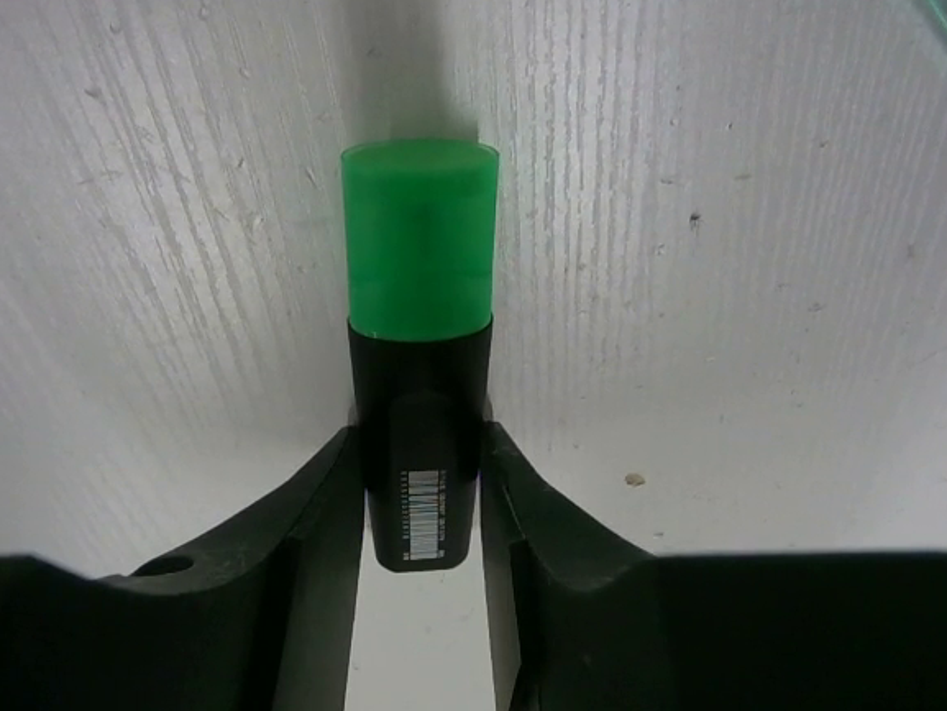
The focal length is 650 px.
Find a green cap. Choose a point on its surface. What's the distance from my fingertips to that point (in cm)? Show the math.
Where the fingertips would meet: pixel (423, 438), depth ≈ 14.9 cm
Green cap: pixel (419, 194), depth ≈ 10.3 cm
Forward = object depth − fingertip depth = 10.3 − 14.9 = -4.6 cm
Right of the fingertips ≈ 0.1 cm
Down from the fingertips ≈ -4.4 cm
Total distance = √(forward² + right² + down²) = √((-4.6)² + 0.1² + (-4.4)²) = 6.4 cm
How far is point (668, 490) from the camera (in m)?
0.167
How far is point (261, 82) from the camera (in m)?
0.106
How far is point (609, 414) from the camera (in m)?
0.152
